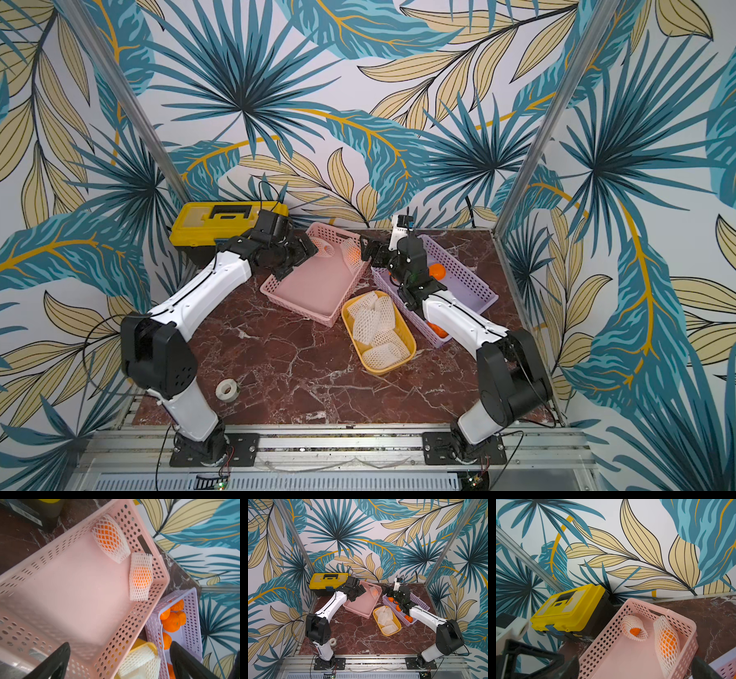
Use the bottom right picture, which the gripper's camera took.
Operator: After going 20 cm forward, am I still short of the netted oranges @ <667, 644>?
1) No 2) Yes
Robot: 1
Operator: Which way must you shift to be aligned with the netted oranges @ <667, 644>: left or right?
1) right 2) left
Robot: 1
